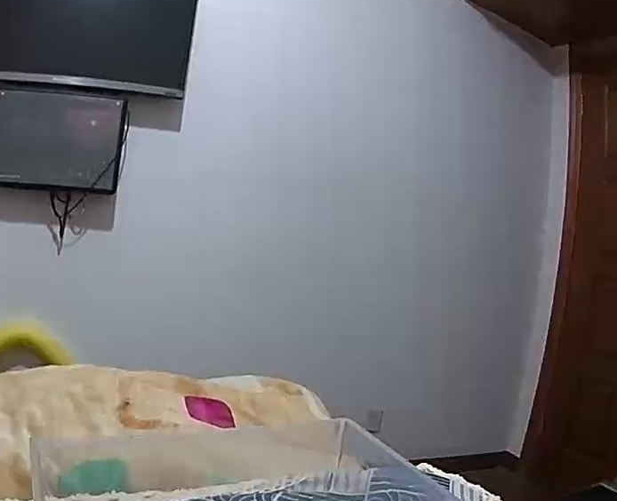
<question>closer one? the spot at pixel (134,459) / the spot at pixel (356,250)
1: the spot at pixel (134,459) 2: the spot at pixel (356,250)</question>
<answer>1</answer>
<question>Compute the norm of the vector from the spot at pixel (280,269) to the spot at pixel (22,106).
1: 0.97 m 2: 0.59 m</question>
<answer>1</answer>
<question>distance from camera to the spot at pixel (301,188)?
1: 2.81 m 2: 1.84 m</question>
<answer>2</answer>
